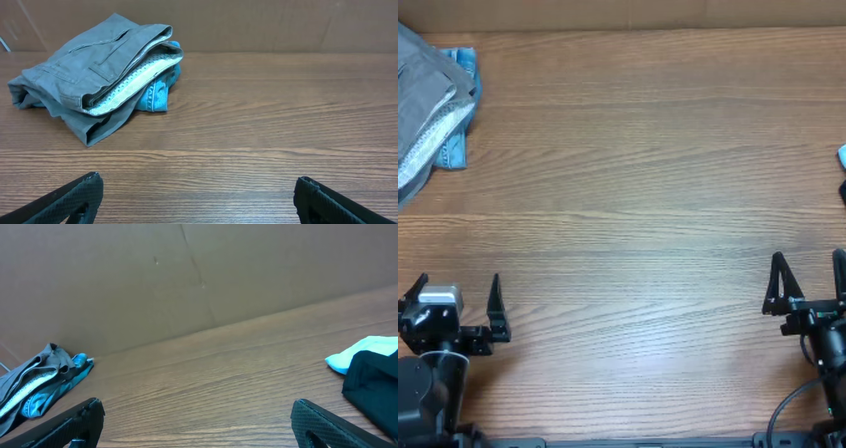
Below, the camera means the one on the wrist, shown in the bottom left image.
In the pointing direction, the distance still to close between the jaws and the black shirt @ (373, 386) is 14.2cm.
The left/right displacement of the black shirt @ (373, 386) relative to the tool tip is 23.2cm to the right.
